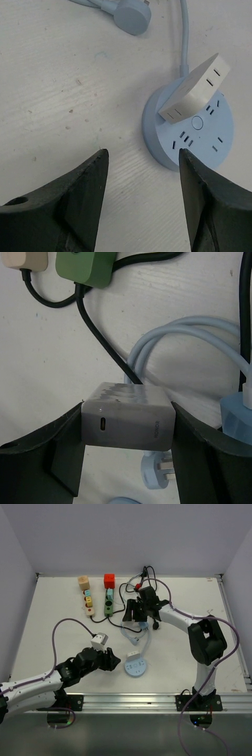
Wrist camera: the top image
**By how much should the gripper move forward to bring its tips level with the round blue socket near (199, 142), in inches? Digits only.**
2.0

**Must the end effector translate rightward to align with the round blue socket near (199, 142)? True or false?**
True.

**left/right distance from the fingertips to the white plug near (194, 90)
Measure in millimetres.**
36 to the right

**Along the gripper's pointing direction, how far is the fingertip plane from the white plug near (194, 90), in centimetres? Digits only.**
4.2

